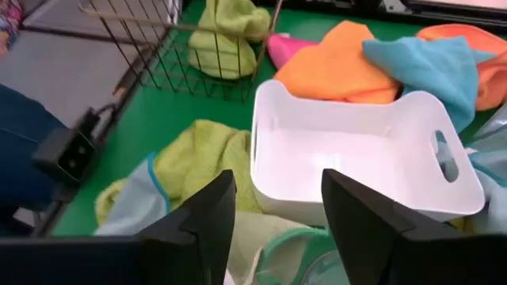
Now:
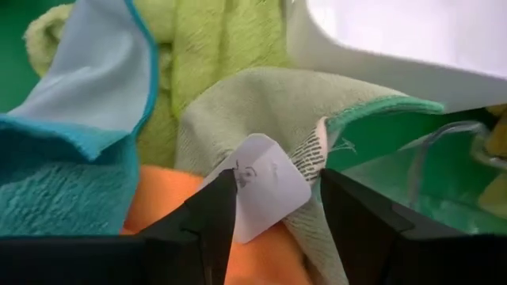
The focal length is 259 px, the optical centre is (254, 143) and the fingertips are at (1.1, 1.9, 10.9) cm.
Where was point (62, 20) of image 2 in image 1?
[118, 190]
